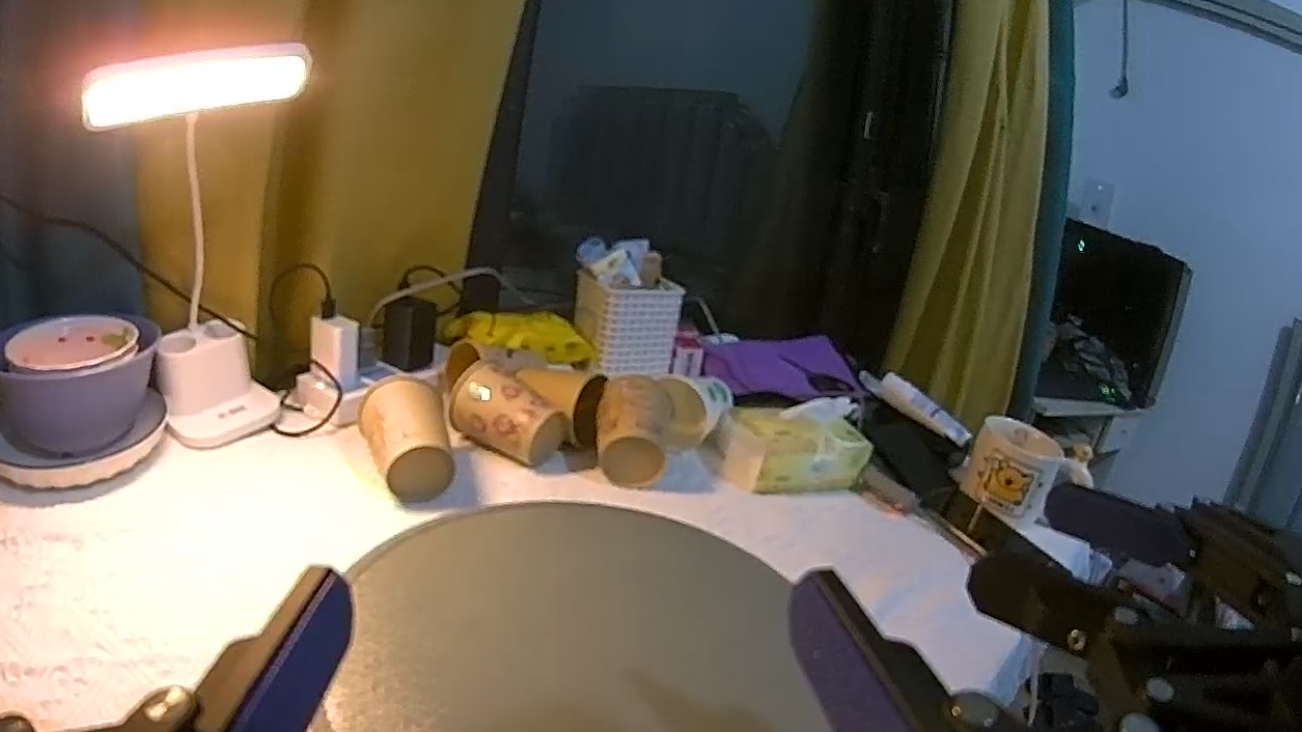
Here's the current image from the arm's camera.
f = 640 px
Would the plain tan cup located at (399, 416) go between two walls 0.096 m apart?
Yes.
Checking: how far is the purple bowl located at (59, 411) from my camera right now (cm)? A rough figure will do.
I'd say 36 cm.
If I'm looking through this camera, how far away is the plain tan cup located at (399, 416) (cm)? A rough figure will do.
That's 46 cm.
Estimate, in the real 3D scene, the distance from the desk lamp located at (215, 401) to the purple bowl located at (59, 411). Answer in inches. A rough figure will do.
The distance is about 6 in.
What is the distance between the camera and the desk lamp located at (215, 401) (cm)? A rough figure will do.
Close to 51 cm.
